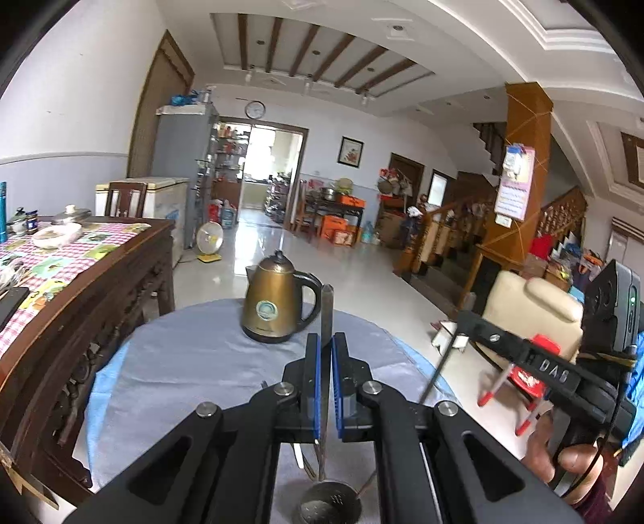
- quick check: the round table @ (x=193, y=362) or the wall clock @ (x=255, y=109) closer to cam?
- the round table
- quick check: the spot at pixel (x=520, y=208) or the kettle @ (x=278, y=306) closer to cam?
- the kettle @ (x=278, y=306)
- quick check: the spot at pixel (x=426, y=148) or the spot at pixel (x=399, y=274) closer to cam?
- the spot at pixel (x=399, y=274)
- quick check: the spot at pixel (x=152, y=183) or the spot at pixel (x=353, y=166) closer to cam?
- the spot at pixel (x=152, y=183)
